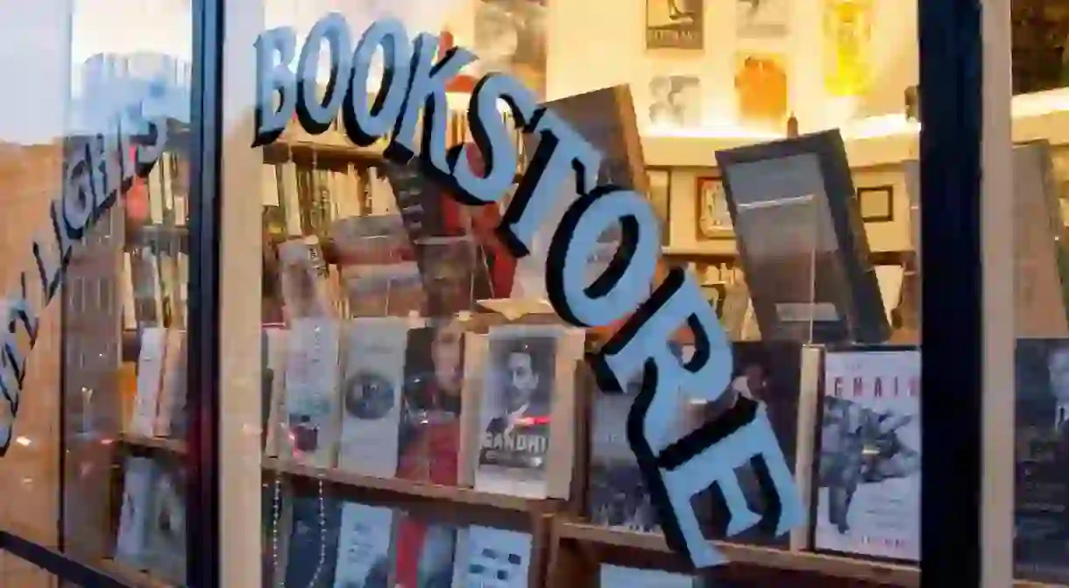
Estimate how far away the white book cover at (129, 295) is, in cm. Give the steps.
Edges: (125, 252), (130, 329)
True size ~ 16.5 cm
Size in pixels = sqrt((130 - 125)**2 + (329 - 252)**2) = 77 px
Focal length ~ 1120 px
Depth = focal length * true size / size in pixels = 1120 * 16.5 / 77 = 240.0 cm
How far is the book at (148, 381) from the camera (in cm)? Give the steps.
Edges: (155, 327), (142, 435)
True size ~ 22.1 cm
Size in pixels = sqrt((155 - 142)**2 + (435 - 327)**2) = 109 px
Depth = focal length * true size / size in pixels = 1120 * 22.1 / 109 = 227.1 cm
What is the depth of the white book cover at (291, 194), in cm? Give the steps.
Edges: (286, 162), (293, 235)
True size ~ 13.3 cm
Size in pixels = sqrt((293 - 286)**2 + (235 - 162)**2) = 73 px
Depth = focal length * true size / size in pixels = 1120 * 13.3 / 73 = 204.1 cm
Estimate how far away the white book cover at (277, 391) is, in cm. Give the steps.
Edges: (275, 326), (275, 456)
True size ~ 22.1 cm
Size in pixels = 456 - 326 = 130 px
Depth = focal length * true size / size in pixels = 1120 * 22.1 / 130 = 190.4 cm
